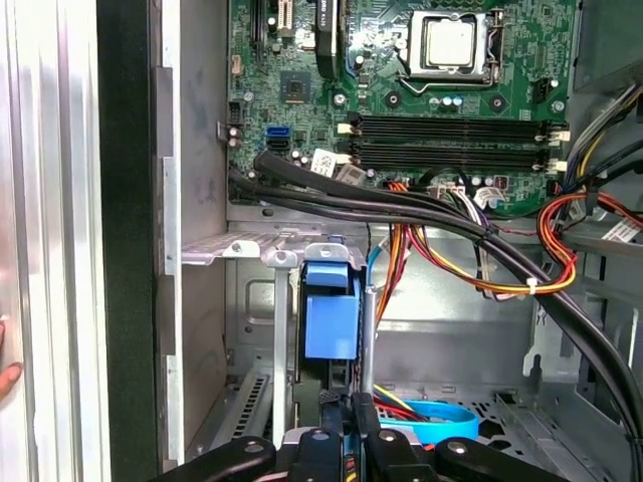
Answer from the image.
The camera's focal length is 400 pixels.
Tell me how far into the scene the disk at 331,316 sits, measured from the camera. 0.16 meters
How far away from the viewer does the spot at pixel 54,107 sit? 0.32 meters
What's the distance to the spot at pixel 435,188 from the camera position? 0.28 meters
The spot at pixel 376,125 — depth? 0.29 meters
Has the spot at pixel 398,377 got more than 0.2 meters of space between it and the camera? Yep
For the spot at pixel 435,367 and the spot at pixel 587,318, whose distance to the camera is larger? The spot at pixel 435,367
